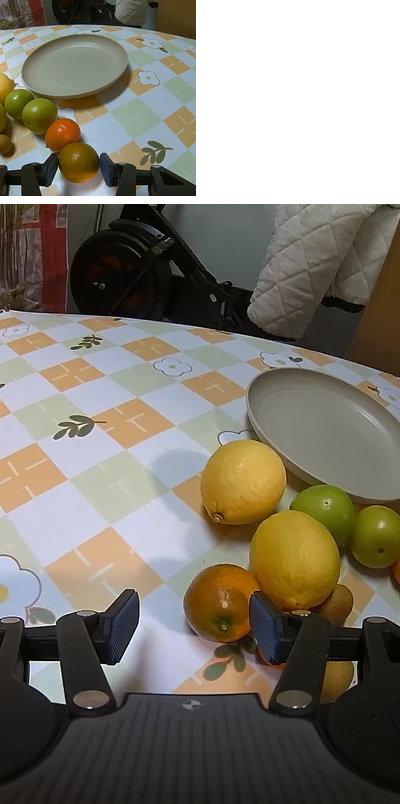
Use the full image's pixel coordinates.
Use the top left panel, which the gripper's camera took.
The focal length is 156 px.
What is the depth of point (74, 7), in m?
1.006
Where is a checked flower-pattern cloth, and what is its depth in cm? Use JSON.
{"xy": [180, 104], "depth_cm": 21.1}
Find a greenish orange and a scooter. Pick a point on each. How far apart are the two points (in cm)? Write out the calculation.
Greenish orange: pixel (79, 162), depth: about 12.9 cm
Scooter: pixel (78, 2), depth: about 93.5 cm
Gap in the image plane: about 93.8 cm
Depth gap = 93.5 - 12.9 = 80.6 cm
Distance = sqrt(gap in the image plane^2 + depth gap^2) = sqrt(93.8^2 + 80.6^2) = 123.7 cm
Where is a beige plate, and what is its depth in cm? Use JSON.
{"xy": [113, 43], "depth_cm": 28.3}
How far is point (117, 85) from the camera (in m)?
0.249
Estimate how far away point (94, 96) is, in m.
0.241
